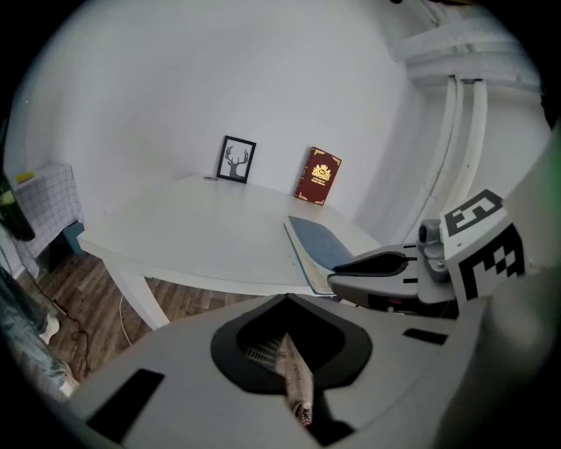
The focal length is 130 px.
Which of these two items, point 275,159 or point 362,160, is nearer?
point 275,159

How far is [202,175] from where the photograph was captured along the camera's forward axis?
540mm

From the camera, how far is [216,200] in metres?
0.34

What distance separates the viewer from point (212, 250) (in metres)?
0.18

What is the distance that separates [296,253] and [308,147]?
590mm

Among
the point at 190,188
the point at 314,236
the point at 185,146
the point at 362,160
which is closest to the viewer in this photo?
the point at 314,236

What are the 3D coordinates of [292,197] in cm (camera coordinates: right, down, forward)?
(5.2, -14.0, 64.9)

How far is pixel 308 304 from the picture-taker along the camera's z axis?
8.5cm

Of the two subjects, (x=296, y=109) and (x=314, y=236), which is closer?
(x=314, y=236)

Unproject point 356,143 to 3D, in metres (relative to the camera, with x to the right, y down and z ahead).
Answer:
(0.426, -0.472, 0.625)

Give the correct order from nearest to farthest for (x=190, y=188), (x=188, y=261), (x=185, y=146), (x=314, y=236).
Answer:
(x=188, y=261)
(x=314, y=236)
(x=190, y=188)
(x=185, y=146)

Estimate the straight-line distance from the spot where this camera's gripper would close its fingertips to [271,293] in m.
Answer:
0.06

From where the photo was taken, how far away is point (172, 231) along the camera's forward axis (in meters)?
0.18

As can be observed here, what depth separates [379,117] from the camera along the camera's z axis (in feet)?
1.83

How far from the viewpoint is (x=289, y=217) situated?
38.8 cm

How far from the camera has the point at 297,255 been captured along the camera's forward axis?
9.15 inches

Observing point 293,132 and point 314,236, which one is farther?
point 293,132

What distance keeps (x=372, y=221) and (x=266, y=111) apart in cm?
101.7

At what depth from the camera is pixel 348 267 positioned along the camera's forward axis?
0.520ft

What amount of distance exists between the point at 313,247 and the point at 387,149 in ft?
3.02

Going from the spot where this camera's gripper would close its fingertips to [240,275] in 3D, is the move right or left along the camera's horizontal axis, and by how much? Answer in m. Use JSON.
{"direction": "left", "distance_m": 0.060}

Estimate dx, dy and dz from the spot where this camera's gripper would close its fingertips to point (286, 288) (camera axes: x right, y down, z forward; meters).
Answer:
(-0.003, 0.028, 0.051)

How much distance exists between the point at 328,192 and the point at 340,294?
651 millimetres

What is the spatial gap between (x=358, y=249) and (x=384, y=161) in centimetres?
76.5

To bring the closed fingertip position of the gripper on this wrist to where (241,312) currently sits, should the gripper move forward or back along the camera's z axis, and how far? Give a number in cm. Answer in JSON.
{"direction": "back", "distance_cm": 3.5}

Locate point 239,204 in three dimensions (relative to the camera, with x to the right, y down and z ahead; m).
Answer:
(-0.120, -0.059, 0.361)

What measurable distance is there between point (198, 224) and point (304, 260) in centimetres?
20.2
